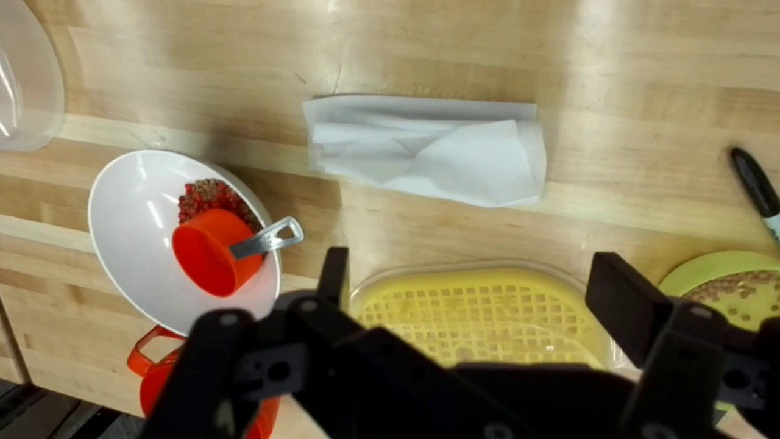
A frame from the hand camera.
The photo places the folded white towel at <426, 152> at a depth of 33.0 centimeters.
The distance between the lens and the butcher-block table at <463, 44> is 31.4 centimeters.
At full length, the folded white towel at <426, 152> measures close to 18.7 centimeters.
Edge to edge, the folded white towel at <426, 152> spans 7.4 centimeters.
The distance from the camera to the scoop at <208, 262> comes out to 41.3 centimeters.
The white bowl at <135, 225> is at a depth of 40.2 centimeters.
